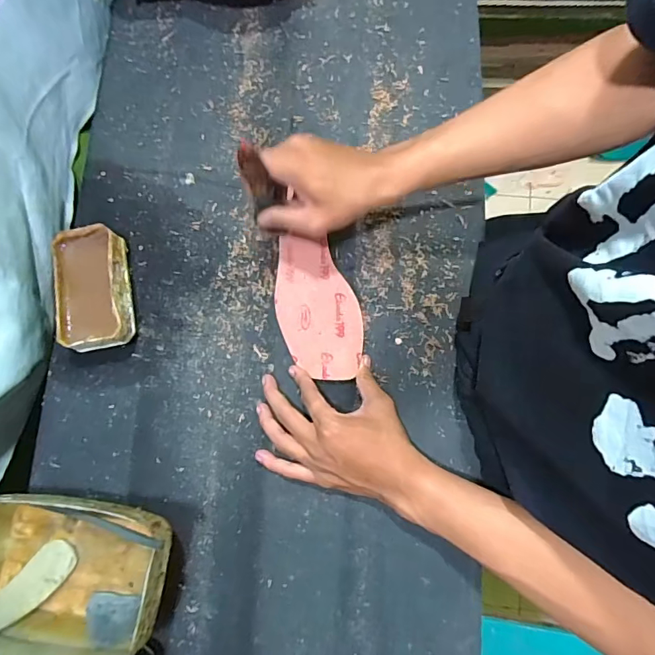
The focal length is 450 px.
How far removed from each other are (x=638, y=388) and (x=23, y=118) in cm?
87.5

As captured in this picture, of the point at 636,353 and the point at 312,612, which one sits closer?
the point at 636,353

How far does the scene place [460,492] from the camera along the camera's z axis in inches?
15.35

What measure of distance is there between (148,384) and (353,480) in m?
0.239

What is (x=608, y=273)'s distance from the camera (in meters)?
0.245

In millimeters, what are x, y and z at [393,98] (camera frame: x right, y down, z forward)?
(80, -277, 543)

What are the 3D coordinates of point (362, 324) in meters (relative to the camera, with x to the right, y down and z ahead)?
(0.037, -0.003, 0.483)

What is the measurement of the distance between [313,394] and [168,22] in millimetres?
505

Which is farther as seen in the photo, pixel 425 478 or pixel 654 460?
pixel 425 478

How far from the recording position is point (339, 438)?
1.335 ft

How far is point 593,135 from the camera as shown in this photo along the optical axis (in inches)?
13.53

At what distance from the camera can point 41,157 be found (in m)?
0.751

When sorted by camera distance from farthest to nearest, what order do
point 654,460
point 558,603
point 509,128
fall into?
point 509,128, point 558,603, point 654,460

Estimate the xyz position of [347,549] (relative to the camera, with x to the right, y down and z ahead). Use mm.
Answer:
(19, 219, 442)

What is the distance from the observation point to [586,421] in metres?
0.271

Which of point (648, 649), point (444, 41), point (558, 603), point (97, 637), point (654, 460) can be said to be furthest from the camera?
point (444, 41)

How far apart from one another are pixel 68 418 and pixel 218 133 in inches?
14.70

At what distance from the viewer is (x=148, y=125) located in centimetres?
53.8

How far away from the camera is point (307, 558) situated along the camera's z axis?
0.440m

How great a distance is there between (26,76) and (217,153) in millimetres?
409

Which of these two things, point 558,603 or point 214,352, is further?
point 214,352

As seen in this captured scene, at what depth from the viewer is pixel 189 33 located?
573mm

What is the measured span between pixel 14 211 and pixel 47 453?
1.288ft
